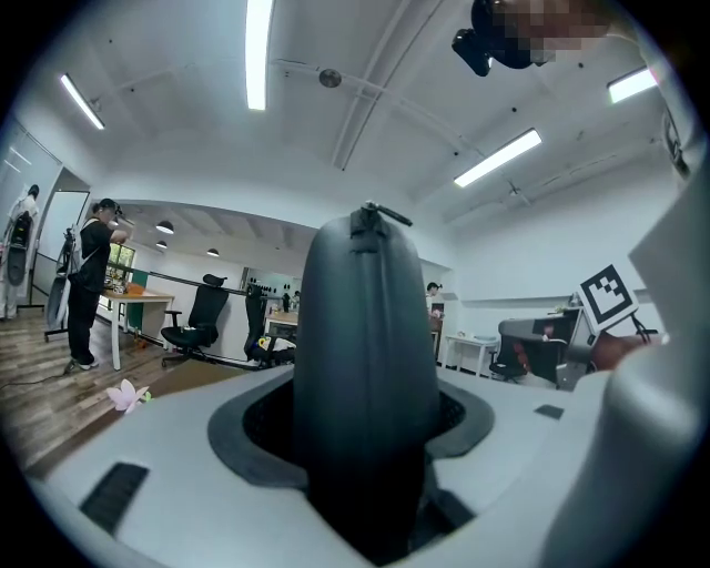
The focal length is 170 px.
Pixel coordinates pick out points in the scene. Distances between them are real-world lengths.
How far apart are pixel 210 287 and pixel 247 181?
66.54 inches

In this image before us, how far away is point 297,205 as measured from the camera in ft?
7.712

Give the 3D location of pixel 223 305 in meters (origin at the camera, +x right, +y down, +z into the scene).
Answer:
(-1.546, 0.277, 1.699)

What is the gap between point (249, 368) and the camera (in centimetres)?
179.1

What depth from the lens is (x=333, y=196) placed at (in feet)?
8.344

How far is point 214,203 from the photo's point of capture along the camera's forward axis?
193.0 centimetres

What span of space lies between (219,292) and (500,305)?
4.323 m

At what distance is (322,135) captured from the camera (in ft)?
6.883

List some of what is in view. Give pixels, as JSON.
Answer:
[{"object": "case", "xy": [365, 323]}]

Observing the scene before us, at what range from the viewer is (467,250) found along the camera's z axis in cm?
307.5

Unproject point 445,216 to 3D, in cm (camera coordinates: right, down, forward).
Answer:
(202.8, -144.5, 326.5)

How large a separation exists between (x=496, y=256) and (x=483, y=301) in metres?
0.867

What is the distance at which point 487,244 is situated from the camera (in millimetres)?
2656

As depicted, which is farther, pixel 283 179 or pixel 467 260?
pixel 467 260

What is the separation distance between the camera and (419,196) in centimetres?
289.5

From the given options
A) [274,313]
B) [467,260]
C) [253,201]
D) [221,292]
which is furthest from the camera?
[467,260]

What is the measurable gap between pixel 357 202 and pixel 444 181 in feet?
5.008

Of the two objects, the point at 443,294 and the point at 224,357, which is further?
the point at 443,294
